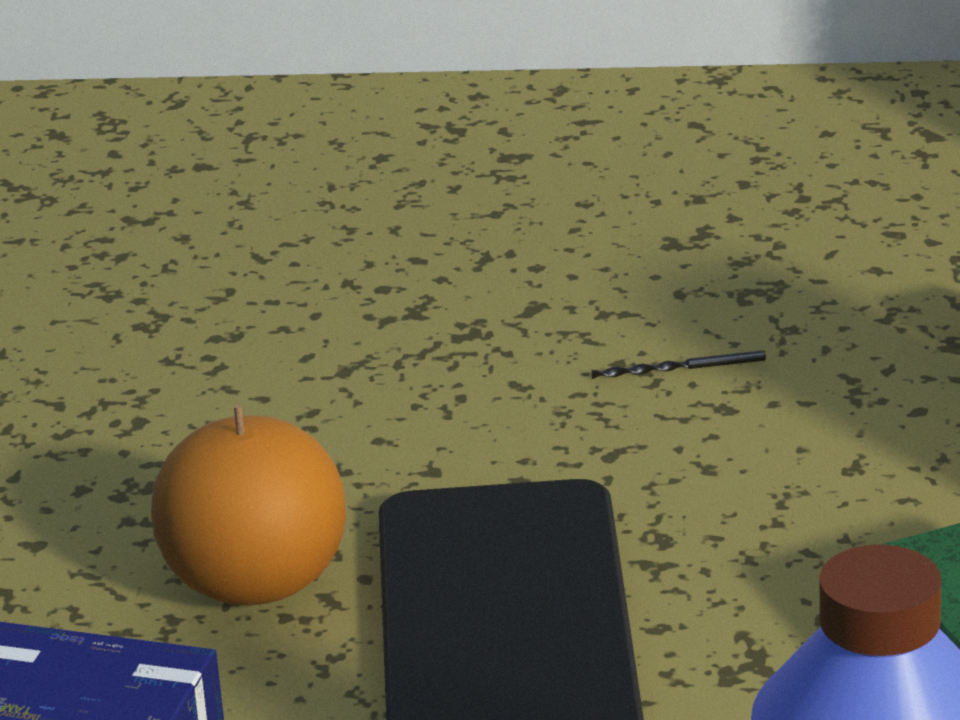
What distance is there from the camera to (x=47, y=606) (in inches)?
43.42

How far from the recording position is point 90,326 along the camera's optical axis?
1.261 metres

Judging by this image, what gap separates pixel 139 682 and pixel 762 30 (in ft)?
1.723

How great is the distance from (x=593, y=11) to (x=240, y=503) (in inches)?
16.54

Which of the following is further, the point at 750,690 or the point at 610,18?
the point at 610,18

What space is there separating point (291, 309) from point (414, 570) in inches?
7.74

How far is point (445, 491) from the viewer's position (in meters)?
1.134

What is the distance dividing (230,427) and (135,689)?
0.117 m

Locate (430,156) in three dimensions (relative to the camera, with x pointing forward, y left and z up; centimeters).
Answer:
(136.7, 2.0, 8.2)

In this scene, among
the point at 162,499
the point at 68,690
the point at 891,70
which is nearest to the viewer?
the point at 68,690

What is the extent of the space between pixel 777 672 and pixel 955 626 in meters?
0.151

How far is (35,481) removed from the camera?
1169 mm

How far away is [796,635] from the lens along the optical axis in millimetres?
1066

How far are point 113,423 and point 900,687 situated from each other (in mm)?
433

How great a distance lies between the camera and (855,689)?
0.841 meters

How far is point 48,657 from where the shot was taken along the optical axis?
101.1cm

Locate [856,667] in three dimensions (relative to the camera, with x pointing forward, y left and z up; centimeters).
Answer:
(84.1, -9.3, -7.6)

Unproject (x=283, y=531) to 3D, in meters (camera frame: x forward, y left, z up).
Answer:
(1.065, 0.062, -0.054)

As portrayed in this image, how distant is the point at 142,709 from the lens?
0.986 meters

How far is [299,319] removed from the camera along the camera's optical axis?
1.257 metres

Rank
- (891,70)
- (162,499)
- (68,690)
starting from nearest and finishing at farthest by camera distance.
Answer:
(68,690) → (162,499) → (891,70)

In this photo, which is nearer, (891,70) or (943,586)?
(943,586)

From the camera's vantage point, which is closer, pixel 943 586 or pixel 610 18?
pixel 943 586
